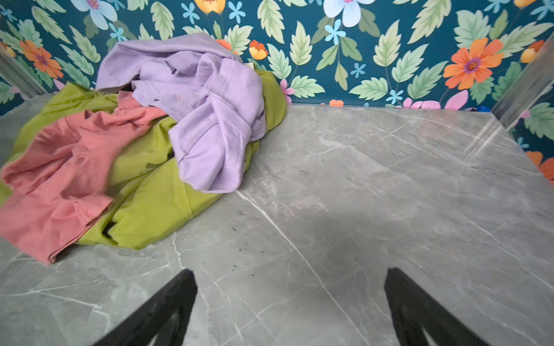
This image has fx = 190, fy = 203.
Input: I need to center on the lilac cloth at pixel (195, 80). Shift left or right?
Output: The side of the gripper that the lilac cloth at pixel (195, 80) is on is the left.
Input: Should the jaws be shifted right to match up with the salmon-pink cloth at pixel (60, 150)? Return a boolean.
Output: False
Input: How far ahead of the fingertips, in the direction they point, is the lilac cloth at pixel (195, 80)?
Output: Along where the gripper points, the separation between its tips and the lilac cloth at pixel (195, 80) is 28.4 centimeters.
